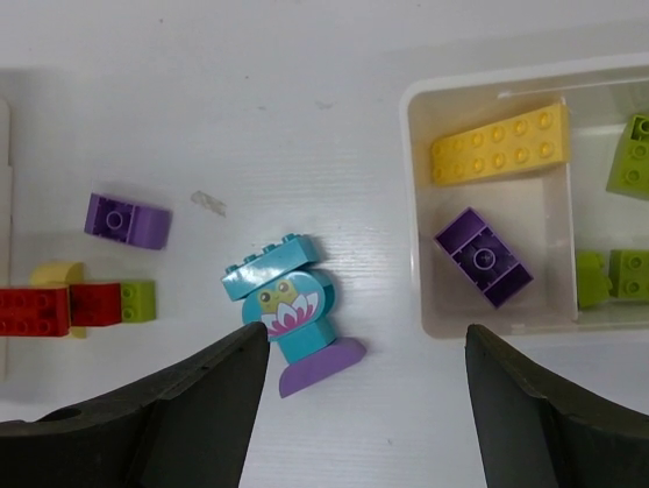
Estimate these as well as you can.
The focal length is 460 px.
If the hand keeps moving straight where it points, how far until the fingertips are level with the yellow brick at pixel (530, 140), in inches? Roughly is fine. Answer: 6 in
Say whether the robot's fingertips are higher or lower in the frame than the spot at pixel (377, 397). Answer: higher
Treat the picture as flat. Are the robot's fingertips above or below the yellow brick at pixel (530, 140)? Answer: below
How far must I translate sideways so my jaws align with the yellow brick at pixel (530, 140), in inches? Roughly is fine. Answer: right 4 in
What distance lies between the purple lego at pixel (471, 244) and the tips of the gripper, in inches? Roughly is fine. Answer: 6 in
